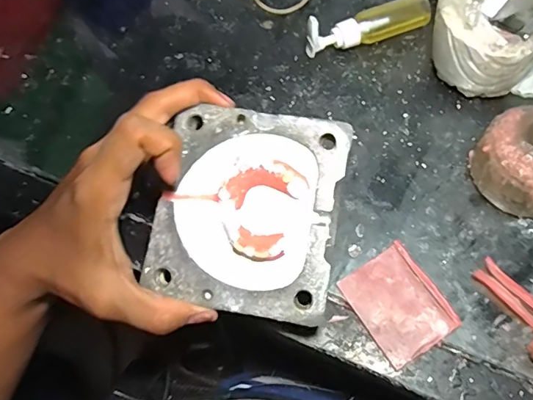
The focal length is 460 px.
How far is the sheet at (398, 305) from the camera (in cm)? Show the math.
Opposite edges: (368, 261), (429, 349)
True span ≈ 7.3 cm
Span in the image = √((429 - 368)² + (349 - 261)²) = 107 px
Depth = focal length × true span / span in the image = 460 × 7.3 / 107 = 31.4 cm
